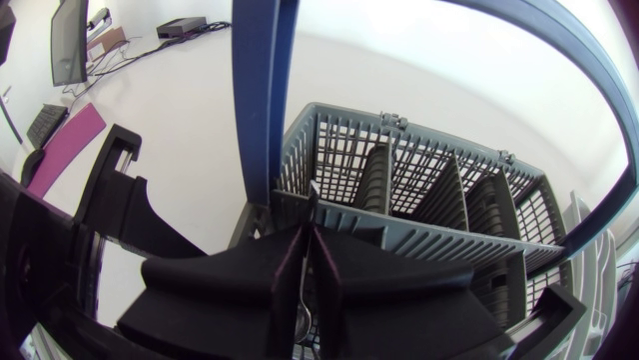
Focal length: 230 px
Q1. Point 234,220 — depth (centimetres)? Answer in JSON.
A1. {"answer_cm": 21.8}

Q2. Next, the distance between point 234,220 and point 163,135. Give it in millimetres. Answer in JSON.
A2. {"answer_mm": 201}

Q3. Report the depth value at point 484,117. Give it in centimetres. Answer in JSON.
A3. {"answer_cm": 37.4}

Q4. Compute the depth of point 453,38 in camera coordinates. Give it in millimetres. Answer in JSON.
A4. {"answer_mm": 395}

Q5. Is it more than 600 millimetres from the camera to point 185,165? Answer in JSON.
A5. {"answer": false}

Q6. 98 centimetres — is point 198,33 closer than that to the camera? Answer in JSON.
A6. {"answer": true}

